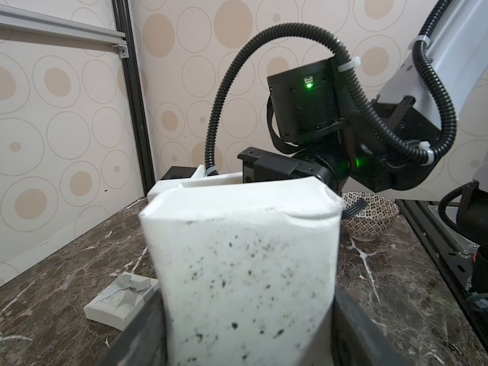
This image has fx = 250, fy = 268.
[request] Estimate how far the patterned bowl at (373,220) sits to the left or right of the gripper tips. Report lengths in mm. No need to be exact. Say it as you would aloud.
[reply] Right by two hundred nineteen millimetres
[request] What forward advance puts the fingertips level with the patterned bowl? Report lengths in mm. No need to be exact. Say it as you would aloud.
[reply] Two hundred eighty-one millimetres
